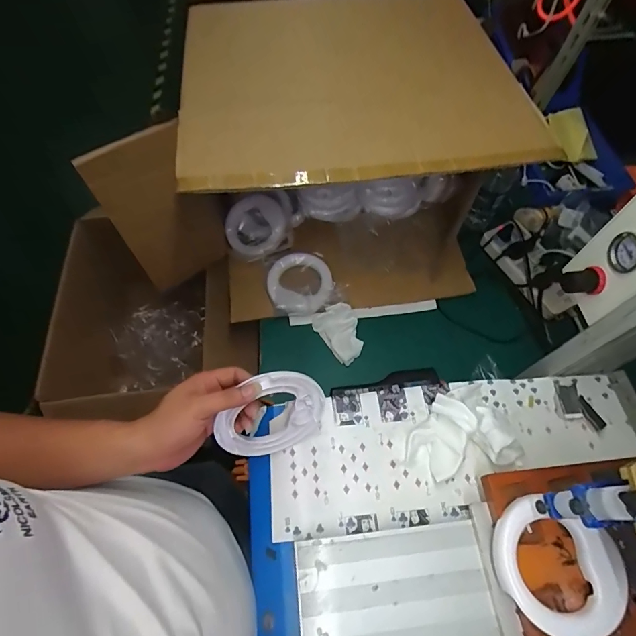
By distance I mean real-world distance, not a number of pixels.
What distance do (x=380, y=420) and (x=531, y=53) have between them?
49.47 inches

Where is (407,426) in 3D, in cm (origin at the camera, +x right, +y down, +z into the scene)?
(12.6, 15.2, 54.3)

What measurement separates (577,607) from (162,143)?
741 millimetres

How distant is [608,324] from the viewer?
0.467 metres

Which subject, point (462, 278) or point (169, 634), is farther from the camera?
point (462, 278)

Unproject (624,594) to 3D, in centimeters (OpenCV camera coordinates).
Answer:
(31.3, 28.3, 39.6)

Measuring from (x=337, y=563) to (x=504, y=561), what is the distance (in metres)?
0.180

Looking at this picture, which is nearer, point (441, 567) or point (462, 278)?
point (441, 567)

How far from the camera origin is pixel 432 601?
1.385ft

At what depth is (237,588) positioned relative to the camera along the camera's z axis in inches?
16.28

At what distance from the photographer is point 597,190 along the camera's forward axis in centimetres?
92.3

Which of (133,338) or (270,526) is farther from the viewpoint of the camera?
(133,338)

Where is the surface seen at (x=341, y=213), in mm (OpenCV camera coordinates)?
(54, -237, 874)

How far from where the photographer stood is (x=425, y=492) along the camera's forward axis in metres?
0.502

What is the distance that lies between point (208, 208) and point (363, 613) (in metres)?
0.683

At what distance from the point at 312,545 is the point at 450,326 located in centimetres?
53.5

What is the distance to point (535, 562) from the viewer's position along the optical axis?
422mm

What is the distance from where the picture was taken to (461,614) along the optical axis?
416 millimetres

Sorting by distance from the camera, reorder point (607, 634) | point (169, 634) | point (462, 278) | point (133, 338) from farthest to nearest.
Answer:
1. point (133, 338)
2. point (462, 278)
3. point (607, 634)
4. point (169, 634)

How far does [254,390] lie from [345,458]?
18.0 cm

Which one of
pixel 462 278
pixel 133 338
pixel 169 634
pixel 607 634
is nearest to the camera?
pixel 169 634

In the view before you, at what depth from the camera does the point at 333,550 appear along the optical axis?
442mm

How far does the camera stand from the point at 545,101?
78.5cm
